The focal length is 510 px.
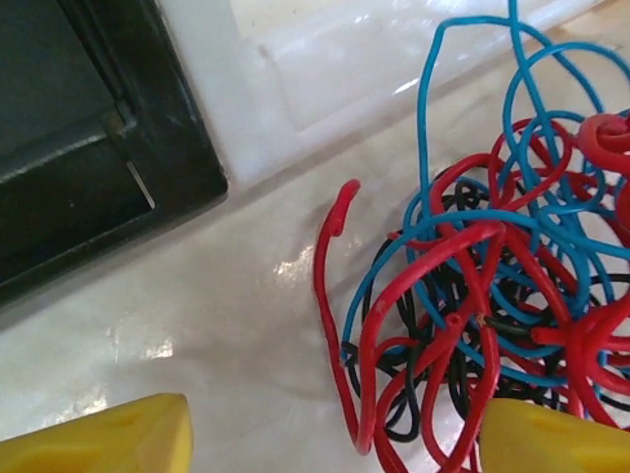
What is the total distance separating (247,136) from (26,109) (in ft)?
0.22

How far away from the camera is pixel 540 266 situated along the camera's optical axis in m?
0.10

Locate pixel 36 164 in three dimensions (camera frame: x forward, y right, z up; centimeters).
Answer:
(9.1, -4.9, 1.3)

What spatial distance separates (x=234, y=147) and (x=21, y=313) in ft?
0.23

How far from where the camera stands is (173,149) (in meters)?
0.10

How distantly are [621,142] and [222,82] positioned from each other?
7.0 centimetres

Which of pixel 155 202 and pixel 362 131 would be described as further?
pixel 362 131

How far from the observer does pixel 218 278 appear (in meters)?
0.13

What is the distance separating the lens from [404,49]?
0.11m

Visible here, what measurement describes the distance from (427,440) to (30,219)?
0.10 meters

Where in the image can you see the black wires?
[408, 421]

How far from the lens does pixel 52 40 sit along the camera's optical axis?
132mm

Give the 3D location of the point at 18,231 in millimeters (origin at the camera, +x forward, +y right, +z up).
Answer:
(97, -56, 1)

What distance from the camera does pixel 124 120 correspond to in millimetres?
89

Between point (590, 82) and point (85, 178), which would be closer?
point (85, 178)

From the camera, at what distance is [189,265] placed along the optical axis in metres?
0.13

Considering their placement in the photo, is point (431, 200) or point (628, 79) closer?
point (431, 200)

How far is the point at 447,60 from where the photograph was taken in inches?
4.78
